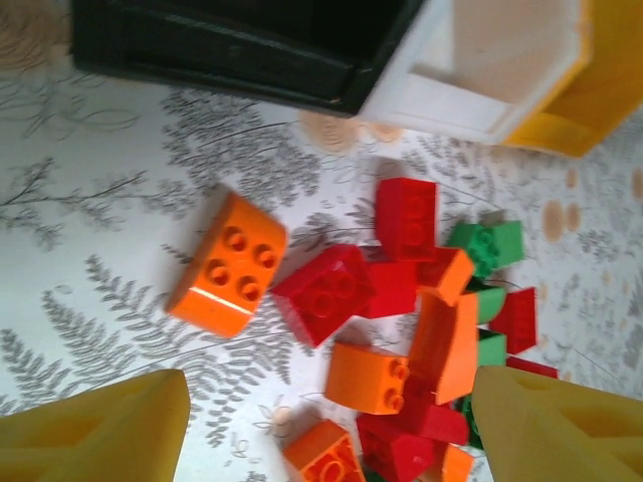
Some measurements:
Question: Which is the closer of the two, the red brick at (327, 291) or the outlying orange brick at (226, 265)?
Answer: The outlying orange brick.

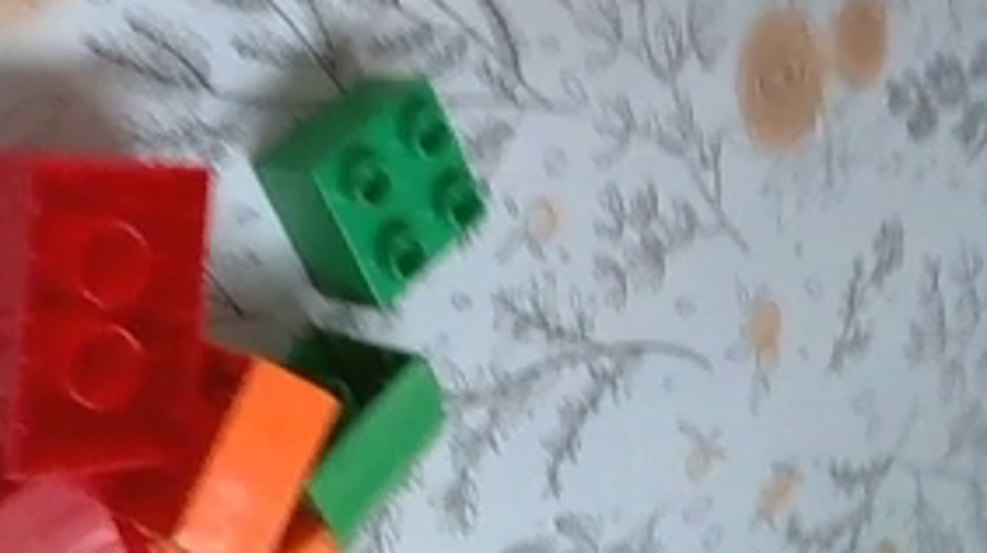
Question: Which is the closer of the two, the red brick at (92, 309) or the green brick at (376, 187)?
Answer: The red brick.

